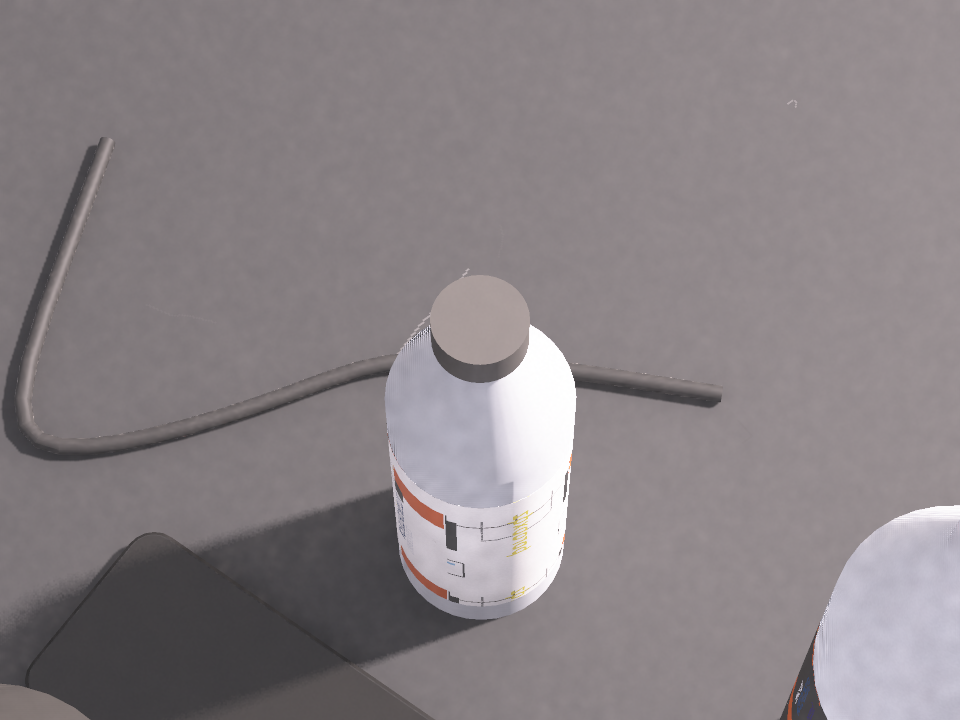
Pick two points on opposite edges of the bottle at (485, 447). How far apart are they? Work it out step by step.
Actual size ≈ 5.9 cm
Edges: (389, 447), (571, 447)
Size in pixels = 571 − 389 = 182 px
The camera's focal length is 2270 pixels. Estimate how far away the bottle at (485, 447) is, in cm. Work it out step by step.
Distance = focal length × actual size / size in pixels = 2270 × 5.9 / 182 = 73.6 cm
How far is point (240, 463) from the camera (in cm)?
86.2
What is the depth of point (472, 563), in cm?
78.1
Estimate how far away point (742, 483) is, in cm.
85.8
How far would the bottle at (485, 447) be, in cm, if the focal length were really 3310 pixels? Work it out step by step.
Distance = focal length × actual size / size in pixels = 3310 × 5.9 / 182 = 107.3 cm
